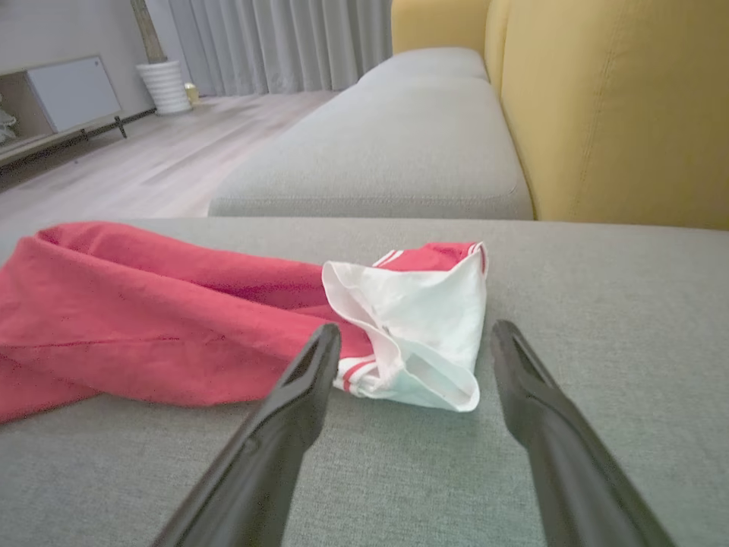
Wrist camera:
**Question:** From the camera, how far is the spot at (314, 327)? Answer in cm.
**Answer:** 22.1

**Question:** Which one's nearer, the spot at (113, 174) or the spot at (124, 201)?
**Answer:** spot at (124, 201)

**Question:** Report the depth value at the spot at (288, 145). Answer in cm.
**Answer:** 79.1

**Question:** Which is the closer of the two, the spot at (581, 147) or the spot at (640, 64)?
**Answer:** spot at (640, 64)

**Question:** What distance is there between the spot at (701, 146) and the spot at (113, 174)? Answer in cm.
**Answer:** 237.2

**Question:** For this image, determine the depth of the spot at (701, 146). Answer in cm.
**Answer:** 40.0

**Question:** Q: distance between the spot at (124, 201) and the spot at (640, 64)? Answer in cm.
**Answer:** 185.1

